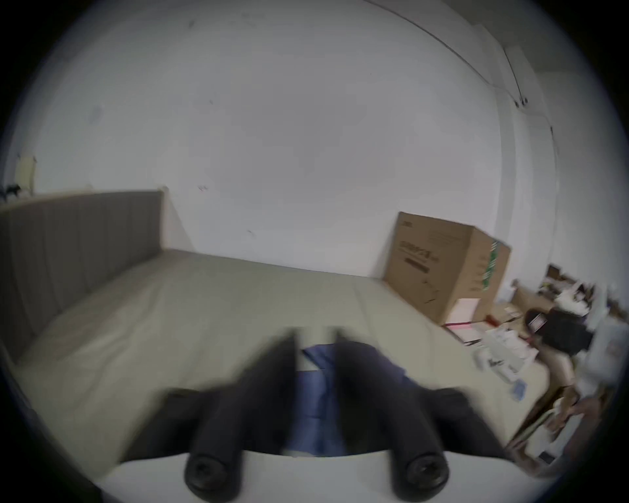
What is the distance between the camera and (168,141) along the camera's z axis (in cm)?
80.4

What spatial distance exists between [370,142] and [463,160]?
36.65 inches

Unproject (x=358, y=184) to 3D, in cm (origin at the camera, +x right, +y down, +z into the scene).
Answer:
(27.2, -42.0, 109.0)

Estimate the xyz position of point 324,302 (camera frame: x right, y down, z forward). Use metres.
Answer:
(0.045, 0.221, 0.808)

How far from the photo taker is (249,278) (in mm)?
888

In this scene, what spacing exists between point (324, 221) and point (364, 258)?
1.219 ft

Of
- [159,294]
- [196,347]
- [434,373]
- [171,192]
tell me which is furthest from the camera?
[171,192]

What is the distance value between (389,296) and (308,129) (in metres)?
1.10

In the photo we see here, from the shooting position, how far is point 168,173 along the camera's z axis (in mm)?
861

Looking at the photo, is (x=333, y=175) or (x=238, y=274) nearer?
(x=238, y=274)

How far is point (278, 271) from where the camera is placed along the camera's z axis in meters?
1.08

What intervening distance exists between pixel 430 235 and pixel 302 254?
0.76 m

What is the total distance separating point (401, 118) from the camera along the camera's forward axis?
3.318 feet

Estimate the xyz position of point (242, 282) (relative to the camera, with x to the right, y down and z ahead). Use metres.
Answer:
(-0.336, 0.143, 0.825)

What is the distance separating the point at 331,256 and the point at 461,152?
1457 millimetres

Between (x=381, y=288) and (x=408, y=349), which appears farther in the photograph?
(x=381, y=288)

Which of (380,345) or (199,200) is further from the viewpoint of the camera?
(199,200)

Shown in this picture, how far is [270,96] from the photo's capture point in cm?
85.8

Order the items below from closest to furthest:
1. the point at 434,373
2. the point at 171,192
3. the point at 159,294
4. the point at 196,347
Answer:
the point at 196,347 → the point at 434,373 → the point at 159,294 → the point at 171,192

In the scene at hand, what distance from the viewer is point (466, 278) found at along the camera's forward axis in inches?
25.97

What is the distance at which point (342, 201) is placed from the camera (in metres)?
1.10

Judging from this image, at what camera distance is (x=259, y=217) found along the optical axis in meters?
1.04

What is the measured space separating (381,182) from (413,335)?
36.20 inches
